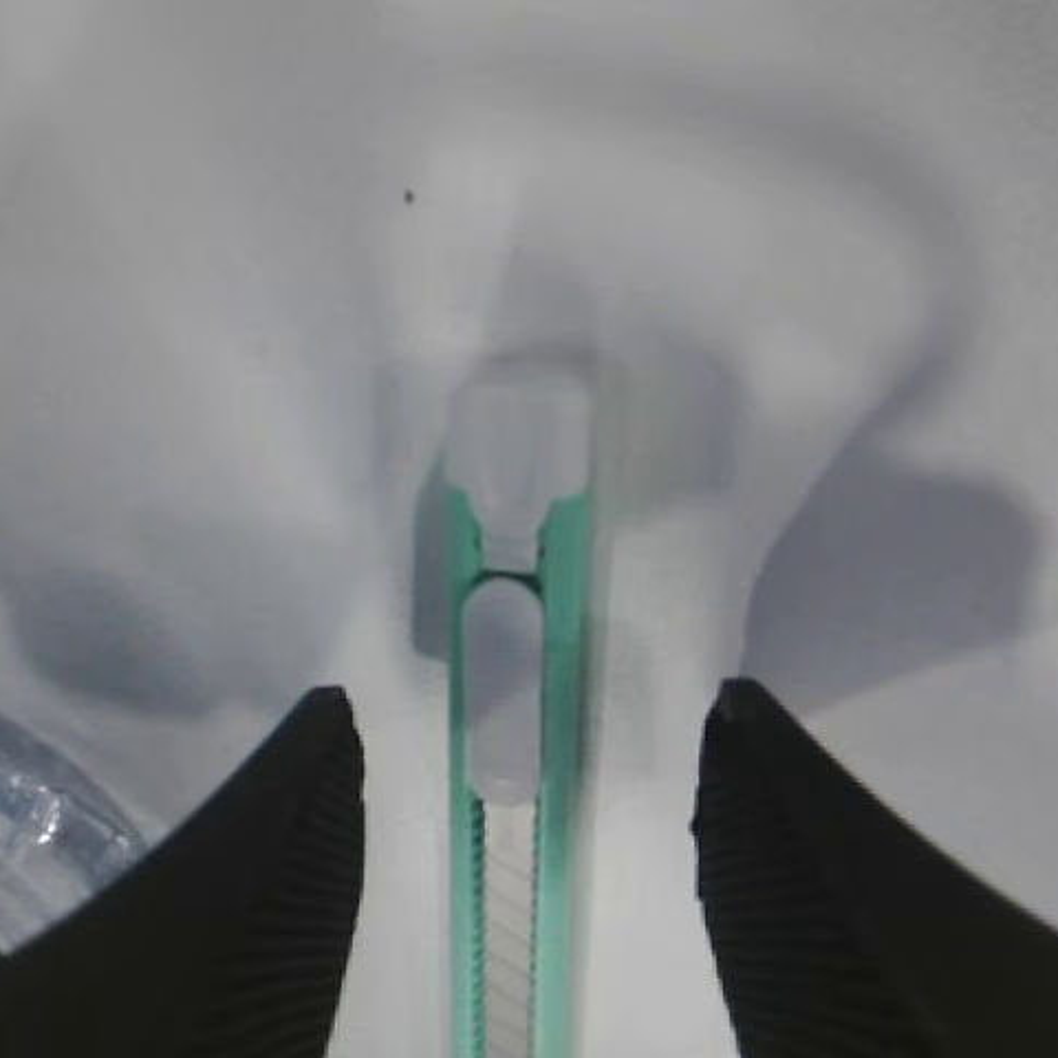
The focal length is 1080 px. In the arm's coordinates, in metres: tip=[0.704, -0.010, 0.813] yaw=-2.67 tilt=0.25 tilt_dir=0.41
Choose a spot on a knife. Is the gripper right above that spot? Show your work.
Knife: at (516, 774)
Where the gripper would land: (523, 703)
Offset right in the picture: about 0.000 m
Offset up in the picture: about -0.009 m
Picture right, in the arm's axes = (cos(yaw), sin(yaw)) = (cos(-2.67), sin(-2.67)) = (-0.891, -0.454)
Picture up, in the arm's axes = (-sin(yaw), cos(yaw)) = (0.454, -0.891)
Move = offset right * picture right + offset up * picture up = 0.000 * (-0.891, -0.454) + (-0.009) * (0.454, -0.891) = (-0.004, 0.008) m
New position = tip + move = (0.704, -0.010) + (-0.004, 0.008) = (0.700, -0.002) m
Length of the move = sqrt((-0.004)^2 + 0.008^2) = 0.009 m
Lined up (within 0.02 m)? 0.009 < 0.02, so yes
